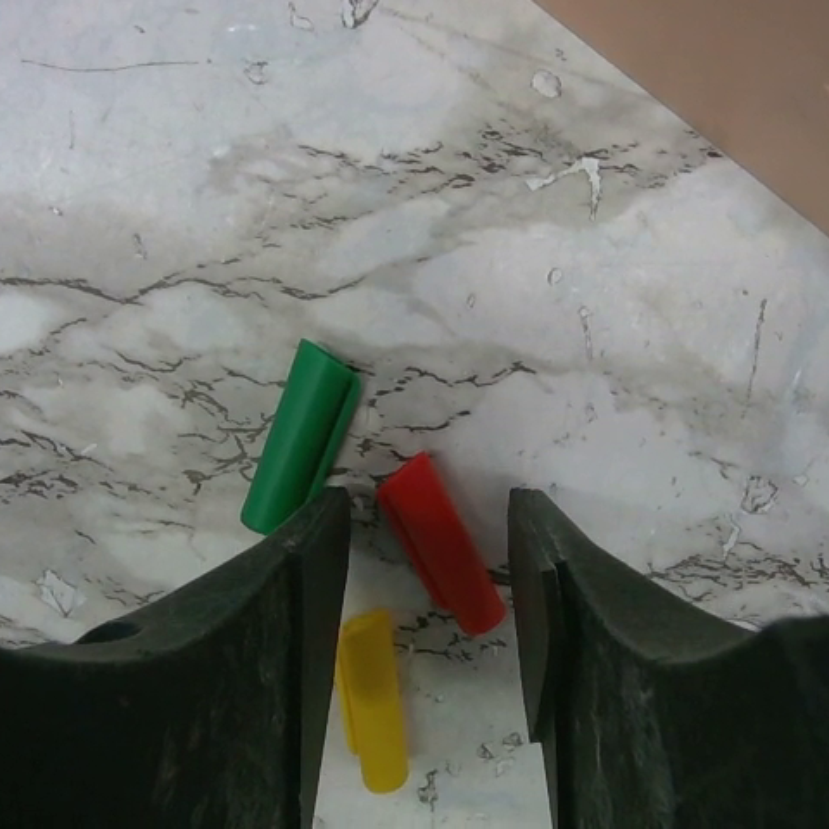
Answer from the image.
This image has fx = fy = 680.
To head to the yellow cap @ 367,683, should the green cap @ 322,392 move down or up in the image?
down
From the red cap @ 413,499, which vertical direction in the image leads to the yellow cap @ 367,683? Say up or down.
down
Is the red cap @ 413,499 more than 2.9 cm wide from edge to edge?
no
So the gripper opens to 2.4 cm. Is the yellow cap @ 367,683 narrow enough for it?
yes
